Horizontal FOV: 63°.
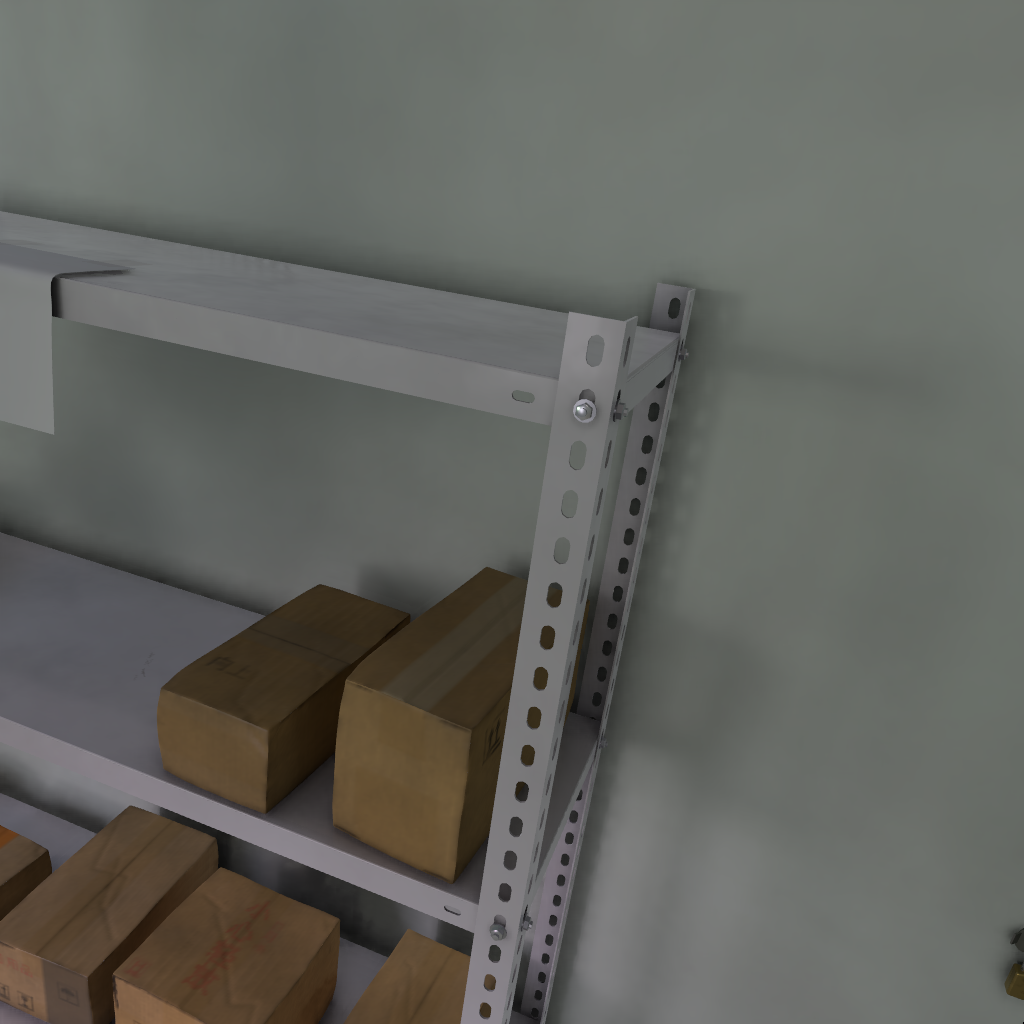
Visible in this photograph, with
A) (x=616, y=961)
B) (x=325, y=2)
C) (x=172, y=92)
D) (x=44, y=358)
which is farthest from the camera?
(x=616, y=961)

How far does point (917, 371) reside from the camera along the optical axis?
747 mm

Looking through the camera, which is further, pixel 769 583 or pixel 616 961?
pixel 616 961

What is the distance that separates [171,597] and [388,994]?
1.844 ft

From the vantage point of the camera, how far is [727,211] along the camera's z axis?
75.9 cm

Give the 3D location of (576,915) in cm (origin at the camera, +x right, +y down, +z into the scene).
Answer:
(8.4, 52.3, 107.3)

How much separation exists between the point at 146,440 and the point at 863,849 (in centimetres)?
98.9

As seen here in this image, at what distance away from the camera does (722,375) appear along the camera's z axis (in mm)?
805

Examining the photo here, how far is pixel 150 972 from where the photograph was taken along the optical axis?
96.2 centimetres

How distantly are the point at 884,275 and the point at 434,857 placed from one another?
25.09 inches

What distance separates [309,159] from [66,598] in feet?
2.02

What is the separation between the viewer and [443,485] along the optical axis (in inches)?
37.20

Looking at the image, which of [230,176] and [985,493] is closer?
[985,493]

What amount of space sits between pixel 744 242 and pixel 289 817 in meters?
0.67

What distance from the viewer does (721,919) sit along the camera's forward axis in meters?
1.00

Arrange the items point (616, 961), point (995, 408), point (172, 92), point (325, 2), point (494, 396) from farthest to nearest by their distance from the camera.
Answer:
point (616, 961)
point (172, 92)
point (325, 2)
point (995, 408)
point (494, 396)

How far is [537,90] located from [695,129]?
0.15 m

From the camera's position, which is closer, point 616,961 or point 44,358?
point 44,358

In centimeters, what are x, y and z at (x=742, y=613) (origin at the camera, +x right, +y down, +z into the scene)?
(24.3, 10.7, 87.2)

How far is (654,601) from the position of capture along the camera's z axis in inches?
35.49

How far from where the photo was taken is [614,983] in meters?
1.09

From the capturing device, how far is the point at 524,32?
770 millimetres

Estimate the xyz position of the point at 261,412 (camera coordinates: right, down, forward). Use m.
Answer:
(-0.302, -0.120, 0.998)
